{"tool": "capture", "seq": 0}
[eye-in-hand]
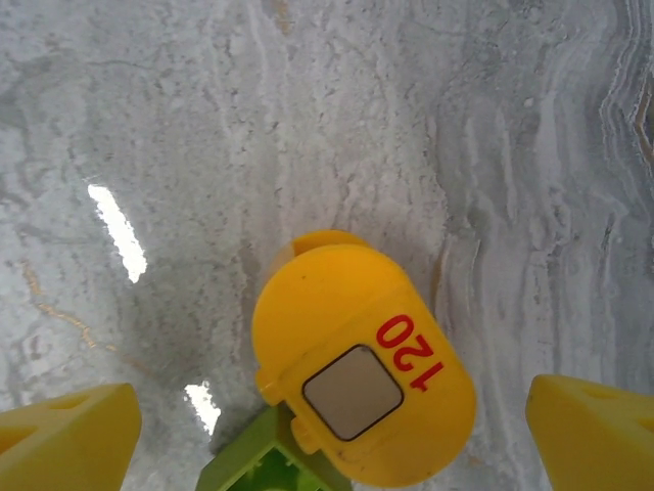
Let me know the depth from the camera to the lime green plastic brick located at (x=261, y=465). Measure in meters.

0.106

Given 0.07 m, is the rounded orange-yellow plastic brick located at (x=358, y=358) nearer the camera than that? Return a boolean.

false

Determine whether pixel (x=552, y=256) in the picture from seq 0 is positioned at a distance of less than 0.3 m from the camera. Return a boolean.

true

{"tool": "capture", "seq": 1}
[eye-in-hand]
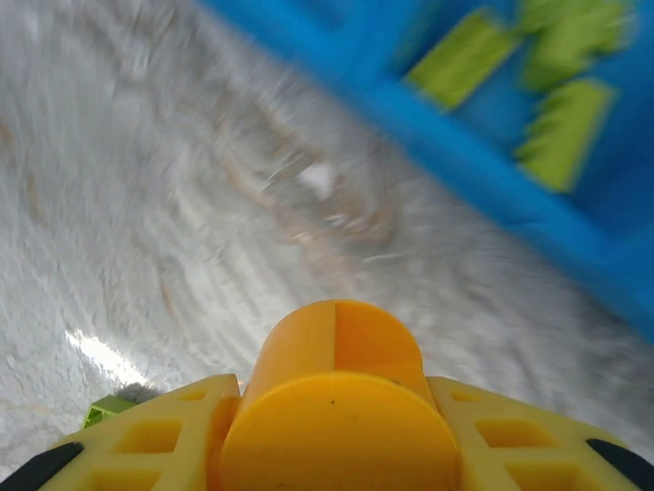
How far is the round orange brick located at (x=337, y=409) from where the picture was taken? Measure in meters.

0.061

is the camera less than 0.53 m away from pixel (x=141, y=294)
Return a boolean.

true

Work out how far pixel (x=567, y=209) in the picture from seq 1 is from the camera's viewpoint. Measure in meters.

0.183

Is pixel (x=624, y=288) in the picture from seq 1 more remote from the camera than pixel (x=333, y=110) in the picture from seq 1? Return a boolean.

false

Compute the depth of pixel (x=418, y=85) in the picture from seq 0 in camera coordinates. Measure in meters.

0.113

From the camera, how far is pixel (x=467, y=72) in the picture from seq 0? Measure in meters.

0.114

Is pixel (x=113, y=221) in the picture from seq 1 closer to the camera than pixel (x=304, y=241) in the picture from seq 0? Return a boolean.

false

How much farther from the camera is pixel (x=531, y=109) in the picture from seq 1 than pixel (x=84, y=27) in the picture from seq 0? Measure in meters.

0.139

